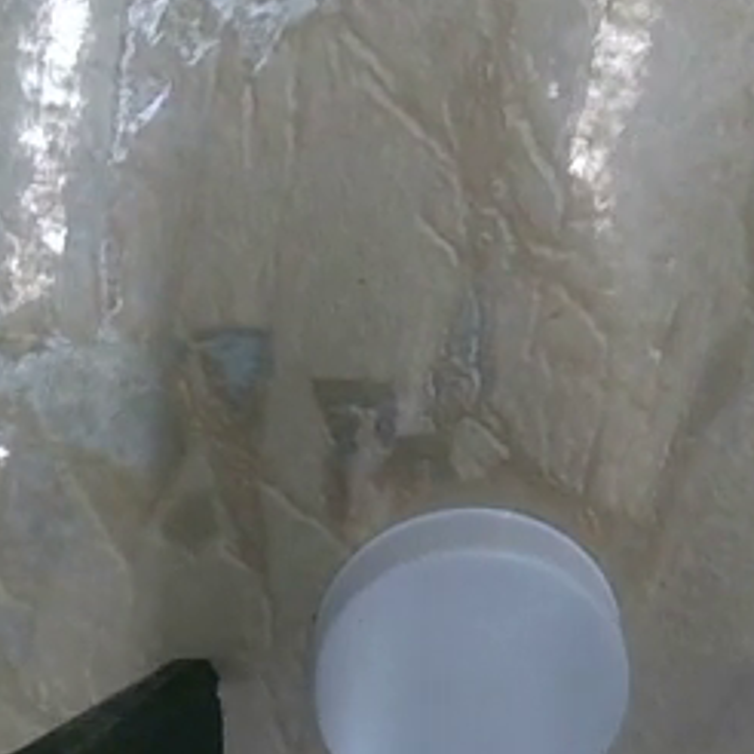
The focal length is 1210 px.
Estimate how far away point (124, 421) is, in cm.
14.2
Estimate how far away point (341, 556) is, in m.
0.151
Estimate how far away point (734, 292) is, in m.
0.142
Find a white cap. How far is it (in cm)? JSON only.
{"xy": [467, 635], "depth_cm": 15.5}
